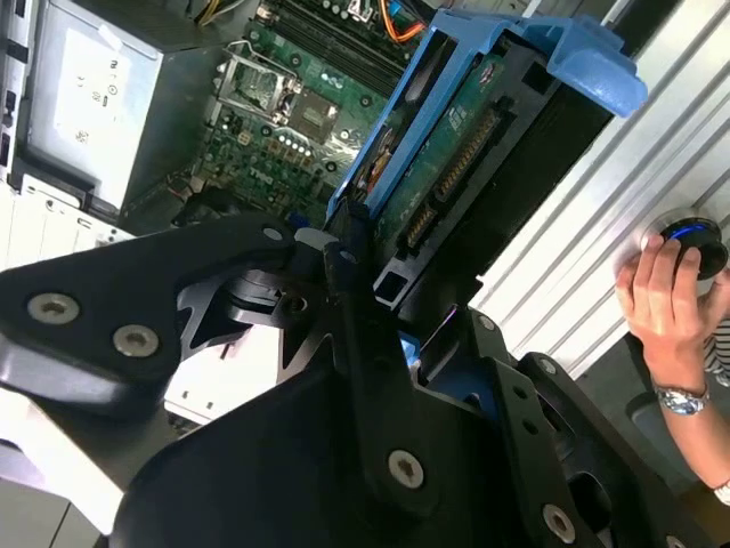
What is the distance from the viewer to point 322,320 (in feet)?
0.328

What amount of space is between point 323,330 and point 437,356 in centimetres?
4.4

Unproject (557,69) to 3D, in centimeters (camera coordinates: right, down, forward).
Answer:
(4.3, -4.4, 9.8)

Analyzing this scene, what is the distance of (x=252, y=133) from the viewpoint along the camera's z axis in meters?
0.461

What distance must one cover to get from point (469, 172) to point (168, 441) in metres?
0.090

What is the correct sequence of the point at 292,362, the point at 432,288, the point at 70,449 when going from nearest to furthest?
the point at 70,449, the point at 292,362, the point at 432,288

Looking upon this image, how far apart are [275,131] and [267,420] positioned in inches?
16.93

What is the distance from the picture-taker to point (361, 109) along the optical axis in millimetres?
440

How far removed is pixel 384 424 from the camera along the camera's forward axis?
0.069m

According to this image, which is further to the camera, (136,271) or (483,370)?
(483,370)

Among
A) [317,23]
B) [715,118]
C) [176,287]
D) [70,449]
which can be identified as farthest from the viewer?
[715,118]

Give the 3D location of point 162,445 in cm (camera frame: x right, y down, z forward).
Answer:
(-2.9, 2.5, 6.5)

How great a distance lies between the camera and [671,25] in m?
0.400

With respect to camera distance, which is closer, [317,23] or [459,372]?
[459,372]

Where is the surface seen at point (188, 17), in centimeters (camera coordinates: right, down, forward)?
(-15.9, -23.2, 41.0)

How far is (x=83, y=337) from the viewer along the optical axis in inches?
2.51

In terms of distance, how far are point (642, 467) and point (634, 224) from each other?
1.559ft

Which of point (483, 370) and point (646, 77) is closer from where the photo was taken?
point (483, 370)

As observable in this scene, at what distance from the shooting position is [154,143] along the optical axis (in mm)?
358

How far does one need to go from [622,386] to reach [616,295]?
1.385m

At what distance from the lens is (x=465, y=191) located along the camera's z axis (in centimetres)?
11.8

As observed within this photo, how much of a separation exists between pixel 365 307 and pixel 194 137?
416 mm

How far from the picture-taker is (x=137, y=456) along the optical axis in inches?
2.45
